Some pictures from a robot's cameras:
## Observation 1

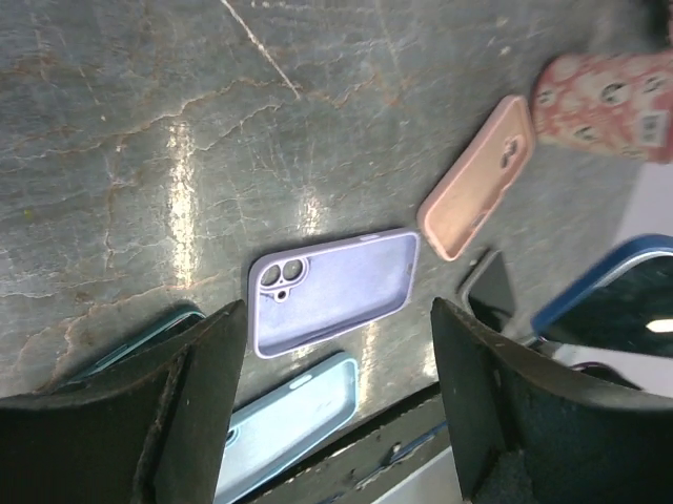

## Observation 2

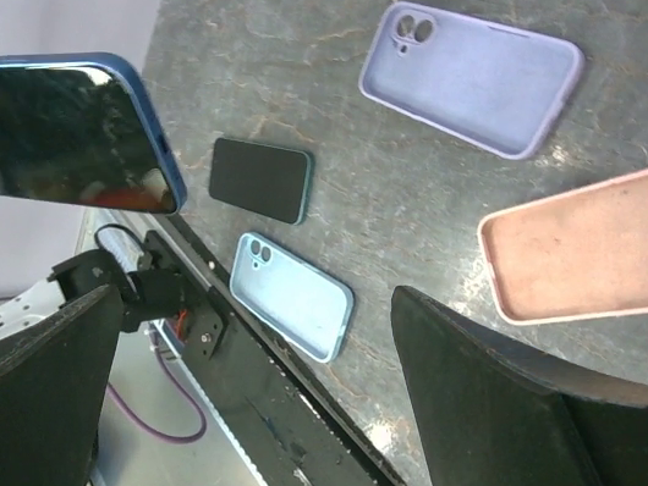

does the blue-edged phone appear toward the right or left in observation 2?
Left.
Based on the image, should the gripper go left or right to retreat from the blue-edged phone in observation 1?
Left.
